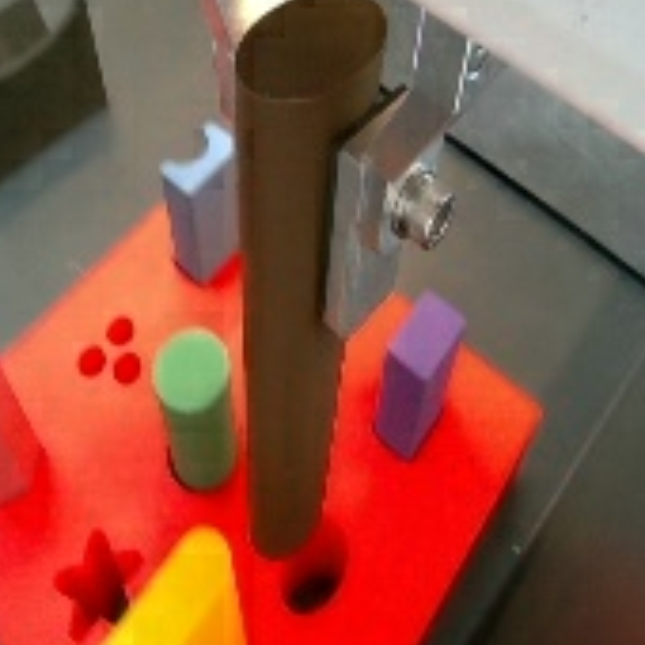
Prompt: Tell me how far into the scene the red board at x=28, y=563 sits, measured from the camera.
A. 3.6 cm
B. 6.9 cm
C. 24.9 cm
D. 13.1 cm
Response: C

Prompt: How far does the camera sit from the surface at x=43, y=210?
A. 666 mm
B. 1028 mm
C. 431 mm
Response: C

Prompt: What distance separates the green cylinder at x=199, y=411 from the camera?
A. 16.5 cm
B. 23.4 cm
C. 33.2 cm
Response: B

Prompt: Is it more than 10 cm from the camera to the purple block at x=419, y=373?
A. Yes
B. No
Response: A

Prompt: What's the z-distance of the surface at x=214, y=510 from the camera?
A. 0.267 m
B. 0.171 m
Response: A

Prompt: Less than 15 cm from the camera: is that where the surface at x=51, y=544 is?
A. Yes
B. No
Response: B

